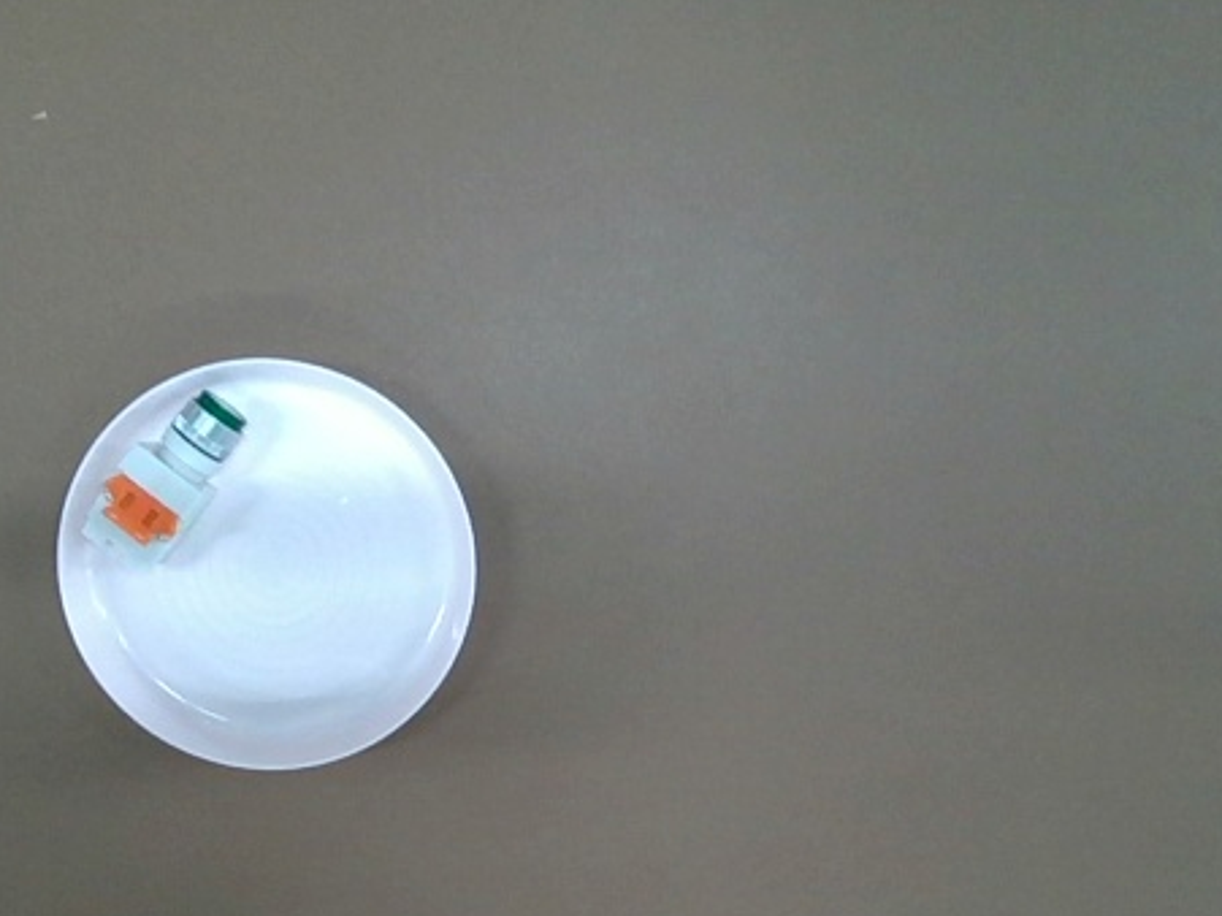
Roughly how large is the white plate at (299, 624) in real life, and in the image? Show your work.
Real size ≈ 18.1 cm
Opposite edges: (119, 417), (412, 711)
Apparent size = sqrt((412 - 119)^2 + (711 - 417)^2) = 415 px
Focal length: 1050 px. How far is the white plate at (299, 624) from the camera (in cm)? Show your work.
Depth = focal length * real size / apparent size = 1050 * 18.1 / 415 = 45.8 cm
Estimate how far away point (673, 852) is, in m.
0.512
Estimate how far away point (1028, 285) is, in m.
0.475
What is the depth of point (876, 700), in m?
0.505
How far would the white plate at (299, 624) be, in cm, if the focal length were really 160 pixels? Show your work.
Depth = focal length * real size / apparent size = 160 * 18.1 / 415 = 7.0 cm
